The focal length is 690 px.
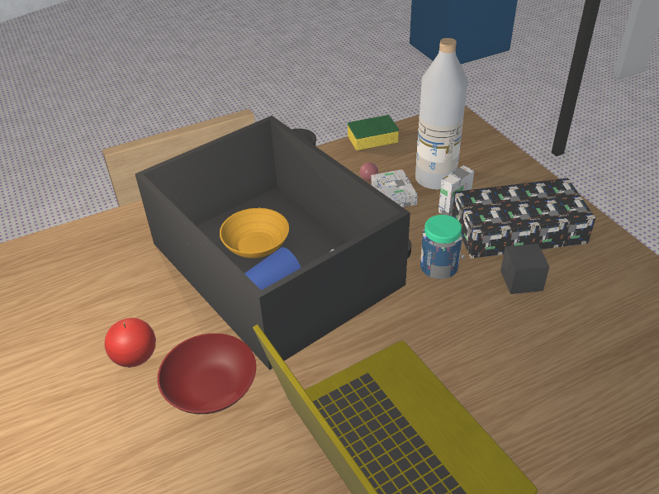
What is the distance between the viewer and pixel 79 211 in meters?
2.77

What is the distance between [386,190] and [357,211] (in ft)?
0.60

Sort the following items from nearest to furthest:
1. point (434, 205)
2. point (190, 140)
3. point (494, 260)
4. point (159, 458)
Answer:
point (159, 458) < point (494, 260) < point (434, 205) < point (190, 140)

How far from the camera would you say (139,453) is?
100.6 centimetres

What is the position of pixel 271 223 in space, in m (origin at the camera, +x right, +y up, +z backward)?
(-0.115, 0.046, -1.351)

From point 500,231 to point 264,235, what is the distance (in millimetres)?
450

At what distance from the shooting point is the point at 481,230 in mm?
1252

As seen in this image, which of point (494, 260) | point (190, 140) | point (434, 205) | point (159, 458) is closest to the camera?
point (159, 458)

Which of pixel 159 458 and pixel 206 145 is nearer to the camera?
pixel 159 458

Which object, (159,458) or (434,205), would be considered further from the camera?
(434,205)

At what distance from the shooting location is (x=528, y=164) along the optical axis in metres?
1.51

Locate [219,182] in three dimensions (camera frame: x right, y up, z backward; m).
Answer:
(-0.218, 0.128, -1.358)

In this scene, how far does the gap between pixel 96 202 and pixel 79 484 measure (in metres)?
2.00

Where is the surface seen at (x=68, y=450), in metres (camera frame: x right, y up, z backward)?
(-0.385, -0.301, -1.014)

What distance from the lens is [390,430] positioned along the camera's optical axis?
1.01 metres

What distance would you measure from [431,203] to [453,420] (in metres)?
0.53

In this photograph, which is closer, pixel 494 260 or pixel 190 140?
pixel 494 260

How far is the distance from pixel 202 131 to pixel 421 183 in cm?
135.9

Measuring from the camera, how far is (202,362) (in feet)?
3.67

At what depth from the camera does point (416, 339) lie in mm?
1151

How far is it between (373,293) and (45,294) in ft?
1.96

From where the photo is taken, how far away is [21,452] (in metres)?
1.01

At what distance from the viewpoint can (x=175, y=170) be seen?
1.27m
